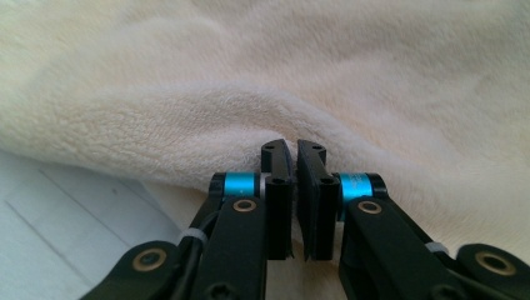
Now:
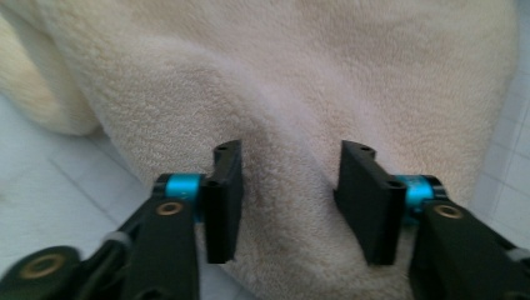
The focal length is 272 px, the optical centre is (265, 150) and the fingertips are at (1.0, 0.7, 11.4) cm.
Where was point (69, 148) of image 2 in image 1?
[28, 188]
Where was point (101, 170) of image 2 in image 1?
[61, 211]
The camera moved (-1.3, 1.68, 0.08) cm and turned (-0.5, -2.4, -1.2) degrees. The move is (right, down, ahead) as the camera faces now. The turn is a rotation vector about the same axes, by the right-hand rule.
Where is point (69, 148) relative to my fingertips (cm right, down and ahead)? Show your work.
Same point in image 1: (28, 188)
Lens distortion: small
Corrected for the turn = (28, 188) rotated by (0.5, 2.4, 1.2) degrees = (47, 180)
Shift in y = 180 − 148 = 32 px
Pixels from centre = 180 − 150 = 30 px
Depth = (focal length × move down − pixels from centre × move ahead) / shift = (272 × 1.68 − 30 × 0.08) / 32 = (456.96 − 2.4) / 32 = 454.56 / 32 = 14.2 cm
Right of the camera = (x − centre x) × depth / focal length = (69 − 265) × 14.2 / 272 = -10.2 cm
Down from the camera = (y − centre y) × depth / focal length = (148 − 150) × 14.2 / 272 = -0.1 cm
From the fingertips = (right, down, depth) − fingertips = (-10.2, -0.1, 14.2) − (1.0, 0.7, 11.4) = (-11.2, -0.8, 2.8) cm
Between the fingers? no
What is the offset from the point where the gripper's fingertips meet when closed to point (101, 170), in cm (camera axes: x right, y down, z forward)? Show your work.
Same point in image 1: (61, 211)
Lens distortion: small
Corrected for the turn = (61, 211) rotated by (0.5, 2.4, 1.2) degrees = (77, 203)
Shift in y = 203 − 170 = 33 px
Pixels from centre = 203 − 150 = 53 px
Depth = (focal length × move down − pixels from centre × move ahead) / shift = (272 × 1.68 − 53 × 0.08) / 33 = (456.96 − 4.24) / 33 = 452.72 / 33 = 13.7 cm
Right of the camera = (x − centre x) × depth / focal length = (101 − 265) × 13.7 / 272 = -8.3 cm
Down from the camera = (y − centre y) × depth / focal length = (170 − 150) × 13.7 / 272 = 1.0 cm
From the fingertips = (right, down, depth) − fingertips = (-8.3, 1.0, 13.7) − (1.0, 0.7, 11.4) = (-9.3, 0.3, 2.3) cm
Between the fingers? no
